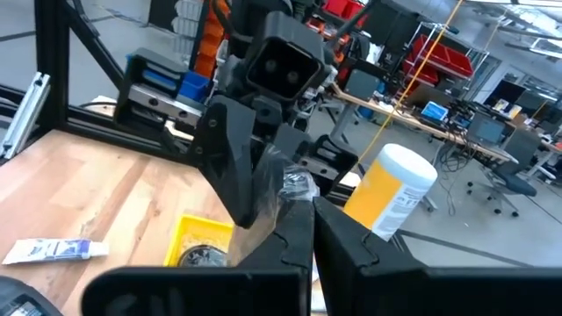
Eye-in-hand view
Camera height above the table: 366 millimetres
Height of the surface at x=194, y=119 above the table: 276 millimetres
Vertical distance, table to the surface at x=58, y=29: 190 millimetres
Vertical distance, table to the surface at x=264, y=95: 301 millimetres
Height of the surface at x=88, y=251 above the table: 15 millimetres
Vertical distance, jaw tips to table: 306 millimetres
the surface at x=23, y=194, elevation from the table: 0 millimetres
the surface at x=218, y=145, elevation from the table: 270 millimetres
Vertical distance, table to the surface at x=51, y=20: 201 millimetres
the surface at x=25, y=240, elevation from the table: 0 millimetres
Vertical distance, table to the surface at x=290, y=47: 343 millimetres
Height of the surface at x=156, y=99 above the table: 282 millimetres
